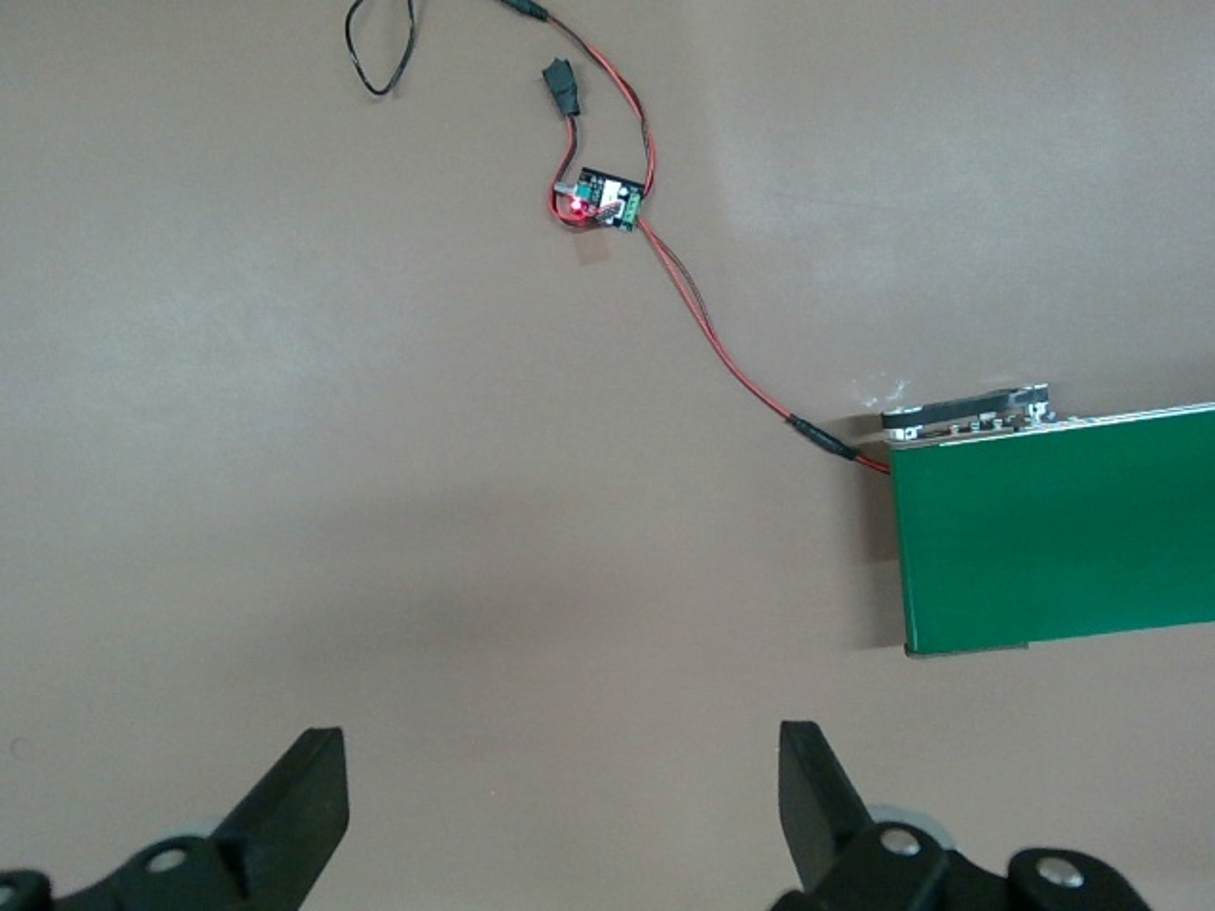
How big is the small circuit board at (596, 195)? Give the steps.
Real size ≈ 5.1 cm
Edges: (574, 188), (639, 210)
Size in the image = √((639 − 574)² + (210 − 188)²) = 69 px
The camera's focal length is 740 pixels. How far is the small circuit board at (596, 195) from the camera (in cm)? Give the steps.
Depth = focal length × real size ÷ size in the image = 740 × 5.1 ÷ 69 = 54.7 cm
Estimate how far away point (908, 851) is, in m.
0.10
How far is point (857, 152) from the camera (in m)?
0.54
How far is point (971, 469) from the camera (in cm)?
50.0
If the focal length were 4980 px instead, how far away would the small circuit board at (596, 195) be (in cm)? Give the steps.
Depth = focal length × real size ÷ size in the image = 4980 × 5.1 ÷ 69 = 368.1 cm
